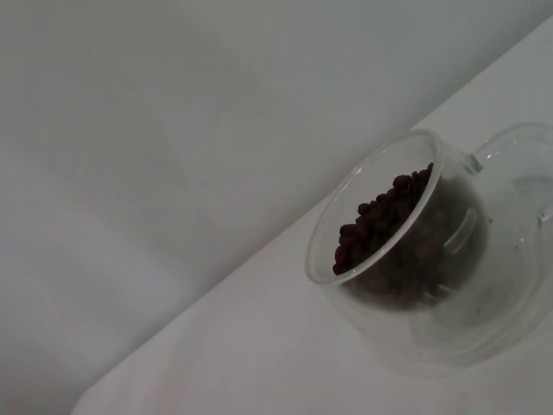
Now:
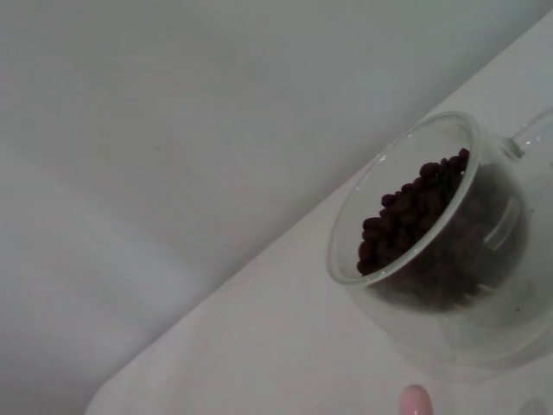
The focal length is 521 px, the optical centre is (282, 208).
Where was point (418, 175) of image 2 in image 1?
[391, 187]
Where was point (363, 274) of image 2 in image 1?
[337, 274]
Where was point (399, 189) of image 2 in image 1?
[374, 199]
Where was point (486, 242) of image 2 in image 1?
[445, 246]
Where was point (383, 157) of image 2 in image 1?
[359, 170]
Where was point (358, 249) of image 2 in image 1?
[334, 253]
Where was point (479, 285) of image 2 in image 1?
[439, 286]
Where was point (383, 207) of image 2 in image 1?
[359, 215]
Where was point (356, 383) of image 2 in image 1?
[333, 380]
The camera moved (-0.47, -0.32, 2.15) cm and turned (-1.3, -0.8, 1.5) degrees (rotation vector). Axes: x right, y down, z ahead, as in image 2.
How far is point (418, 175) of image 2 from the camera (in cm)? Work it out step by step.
Same point in image 1: (391, 187)
Lens distortion: small
Without the rotation = (391, 187) rotated by (1.3, 0.8, -1.5) degrees = (398, 172)
Disparity in x = 398 - 418 = -20 px
Pixels from centre = 398 - 282 = 116 px
Depth = (focal length * move right - pixels from centre * move ahead) / disparity = (521 * (-0.47) - 116 * 2.15) / (-20) = (-244.87 - 249.4) / (-20) = -494.27 / (-20) = 24.7 cm
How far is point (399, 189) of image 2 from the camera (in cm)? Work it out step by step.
Same point in image 1: (374, 199)
Lens distortion: small
Without the rotation = (374, 199) rotated by (1.3, 0.8, -1.5) degrees = (381, 185)
Disparity in x = 381 - 399 = -18 px
Pixels from centre = 381 - 282 = 99 px
Depth = (focal length * move right - pixels from centre * move ahead) / disparity = (521 * (-0.47) - 99 * 2.15) / (-18) = (-244.87 - 212.85) / (-18) = -457.72 / (-18) = 25.4 cm
